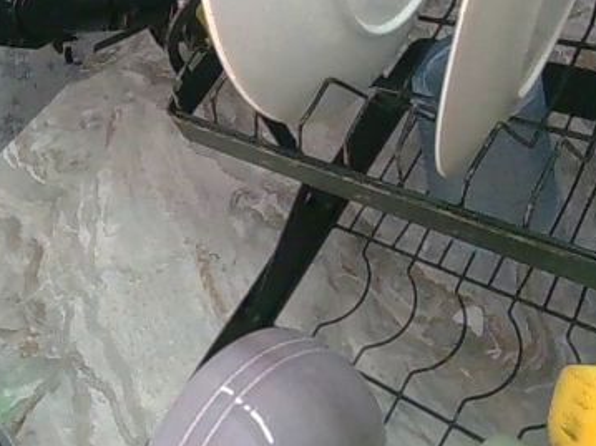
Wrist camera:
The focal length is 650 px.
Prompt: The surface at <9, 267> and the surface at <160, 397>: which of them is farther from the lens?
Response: the surface at <9, 267>

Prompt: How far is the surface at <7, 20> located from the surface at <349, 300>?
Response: about 12.9in

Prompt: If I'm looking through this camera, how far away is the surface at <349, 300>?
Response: about 19.6in

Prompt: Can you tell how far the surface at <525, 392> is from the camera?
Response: about 17.1in

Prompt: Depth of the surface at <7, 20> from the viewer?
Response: about 17.4in

